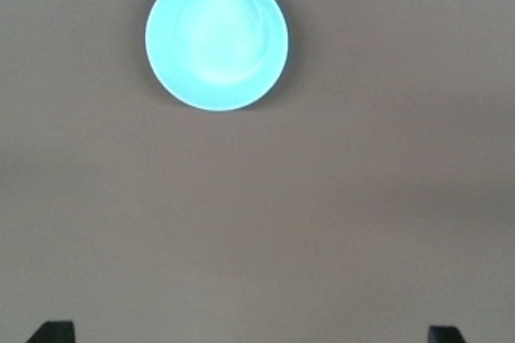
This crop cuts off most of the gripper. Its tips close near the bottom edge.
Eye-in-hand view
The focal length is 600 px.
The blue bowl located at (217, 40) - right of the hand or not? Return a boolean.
False
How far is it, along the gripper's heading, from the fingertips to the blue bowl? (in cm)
39.3 cm
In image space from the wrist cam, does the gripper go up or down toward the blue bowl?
Up
